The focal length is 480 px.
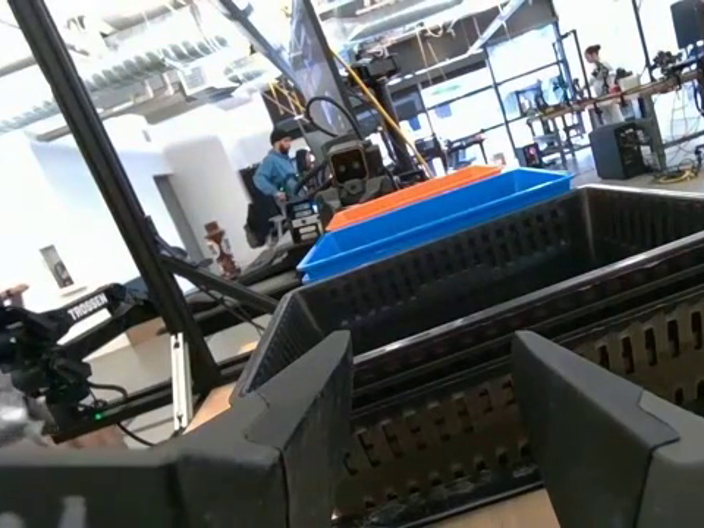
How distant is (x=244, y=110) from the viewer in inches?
218.68

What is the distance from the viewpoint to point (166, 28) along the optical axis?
15.365ft

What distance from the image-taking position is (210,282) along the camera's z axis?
0.780m

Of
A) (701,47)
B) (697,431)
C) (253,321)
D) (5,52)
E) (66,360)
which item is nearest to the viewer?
(697,431)

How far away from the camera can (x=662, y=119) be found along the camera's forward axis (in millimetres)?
4424

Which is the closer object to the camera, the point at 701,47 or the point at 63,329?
the point at 63,329

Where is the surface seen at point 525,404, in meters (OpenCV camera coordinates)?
(0.036, 0.029, 0.095)

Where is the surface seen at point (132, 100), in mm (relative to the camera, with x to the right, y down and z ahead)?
(-2324, -1747, 5282)

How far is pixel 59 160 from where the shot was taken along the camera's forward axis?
17.992ft

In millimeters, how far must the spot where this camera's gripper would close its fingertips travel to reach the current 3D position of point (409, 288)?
135

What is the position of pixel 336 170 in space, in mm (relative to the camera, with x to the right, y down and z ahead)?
(-18, -119, 614)

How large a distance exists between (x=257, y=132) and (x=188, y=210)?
3.898 ft

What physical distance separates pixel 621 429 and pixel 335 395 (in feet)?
0.148

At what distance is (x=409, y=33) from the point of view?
5.284 m

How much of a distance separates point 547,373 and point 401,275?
0.518 feet

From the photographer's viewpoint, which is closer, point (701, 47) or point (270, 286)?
point (270, 286)

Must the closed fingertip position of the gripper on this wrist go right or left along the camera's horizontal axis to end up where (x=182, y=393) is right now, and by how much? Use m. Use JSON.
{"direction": "left", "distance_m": 0.270}

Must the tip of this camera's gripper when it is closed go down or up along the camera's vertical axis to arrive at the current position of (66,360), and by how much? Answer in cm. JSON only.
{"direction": "down", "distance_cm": 14.0}

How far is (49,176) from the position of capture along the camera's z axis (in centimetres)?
539.1

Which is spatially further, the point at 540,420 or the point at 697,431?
the point at 540,420

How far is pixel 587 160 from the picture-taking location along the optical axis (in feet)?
16.981

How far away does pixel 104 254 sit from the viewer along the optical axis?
5622 mm

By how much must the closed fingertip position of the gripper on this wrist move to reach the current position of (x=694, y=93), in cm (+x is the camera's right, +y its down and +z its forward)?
(308.1, -156.9, 391.4)

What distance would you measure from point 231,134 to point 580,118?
398.2 centimetres

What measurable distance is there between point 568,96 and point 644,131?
3.399 feet

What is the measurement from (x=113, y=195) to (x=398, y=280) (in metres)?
0.638

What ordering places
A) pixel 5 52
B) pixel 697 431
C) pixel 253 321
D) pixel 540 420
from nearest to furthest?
pixel 697 431 → pixel 540 420 → pixel 253 321 → pixel 5 52
